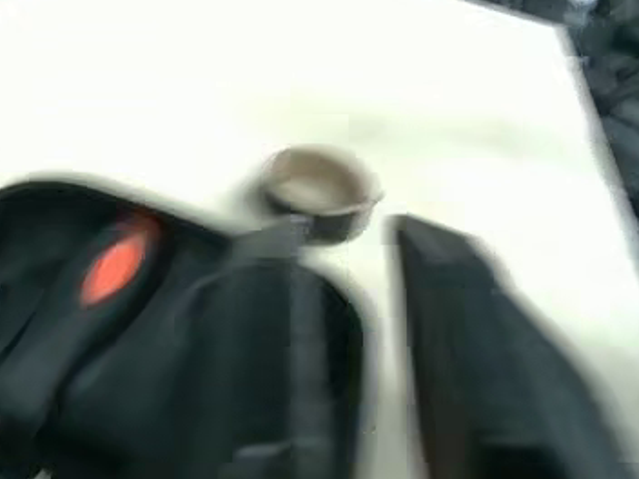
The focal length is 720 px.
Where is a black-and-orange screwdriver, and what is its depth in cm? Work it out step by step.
Pixel: (98, 291)
Opposite edges: (47, 294), (108, 343)
Apparent size = √((108 − 47)² + (343 − 294)²) = 78 px
True size ≈ 2.4 cm
Distance from the camera = focal length × true size / apparent size = 720 × 2.4 / 78 = 22.2 cm
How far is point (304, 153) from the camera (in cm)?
33.8
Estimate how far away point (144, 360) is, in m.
0.207
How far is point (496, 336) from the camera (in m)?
0.073
